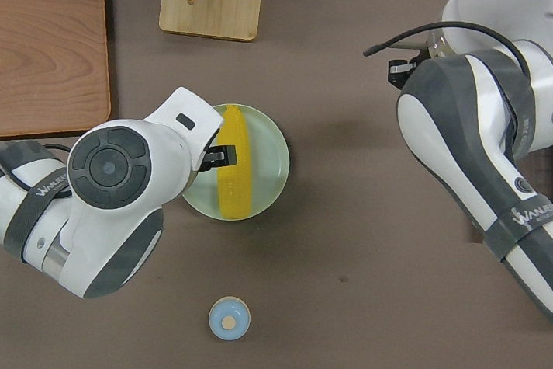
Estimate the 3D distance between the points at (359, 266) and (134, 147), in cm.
51.2
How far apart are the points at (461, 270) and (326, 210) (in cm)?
23.4
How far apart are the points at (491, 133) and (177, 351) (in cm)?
59.0
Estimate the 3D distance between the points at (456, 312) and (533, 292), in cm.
47.0
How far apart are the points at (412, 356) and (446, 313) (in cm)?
8.6
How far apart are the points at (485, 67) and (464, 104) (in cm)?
4.2
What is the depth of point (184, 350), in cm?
82.2
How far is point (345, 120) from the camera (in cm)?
85.5
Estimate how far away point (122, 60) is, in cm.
87.2
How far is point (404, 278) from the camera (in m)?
0.838
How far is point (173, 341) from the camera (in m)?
0.822
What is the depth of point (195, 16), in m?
0.865
